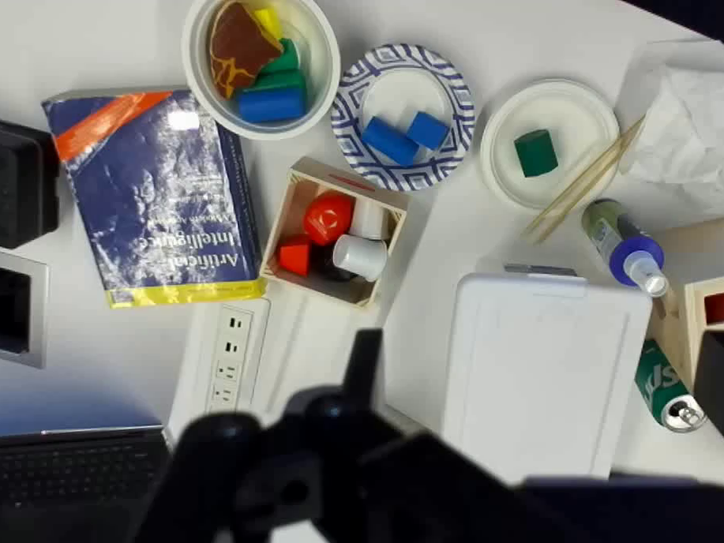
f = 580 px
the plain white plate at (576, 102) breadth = 5.9 inches.
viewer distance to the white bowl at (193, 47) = 22.5 inches.
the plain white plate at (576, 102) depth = 25.0 inches.
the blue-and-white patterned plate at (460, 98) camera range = 24.2 inches.
